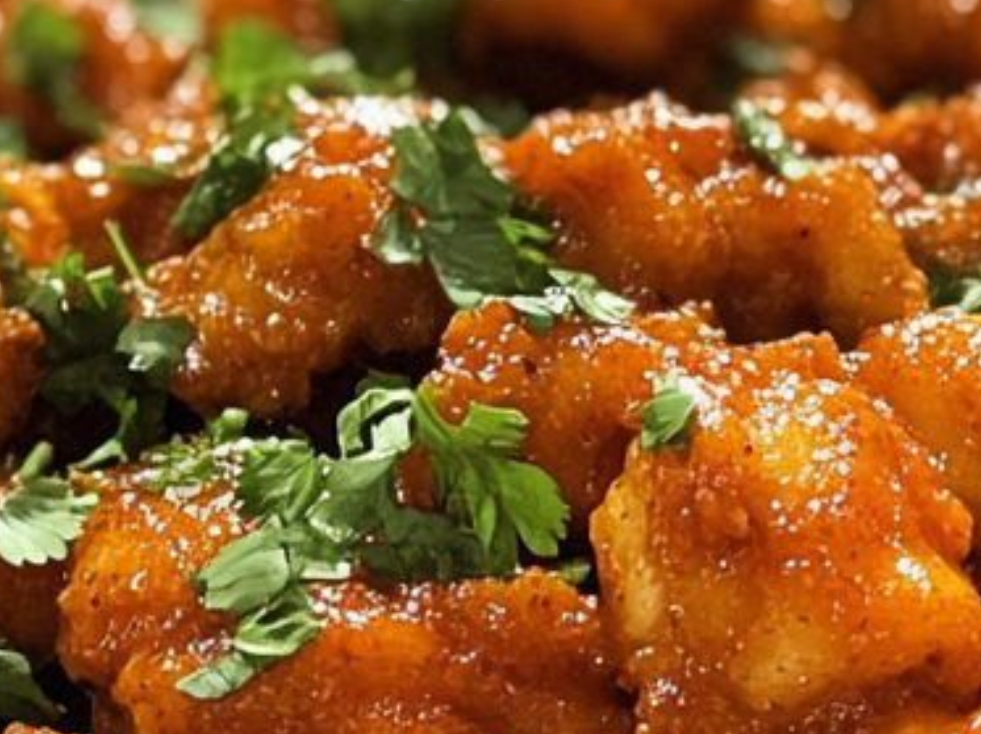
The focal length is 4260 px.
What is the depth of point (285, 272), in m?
0.500
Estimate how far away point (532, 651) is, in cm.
46.3
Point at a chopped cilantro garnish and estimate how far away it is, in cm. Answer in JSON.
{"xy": [372, 519], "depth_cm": 46.8}
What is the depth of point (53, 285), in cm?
52.0
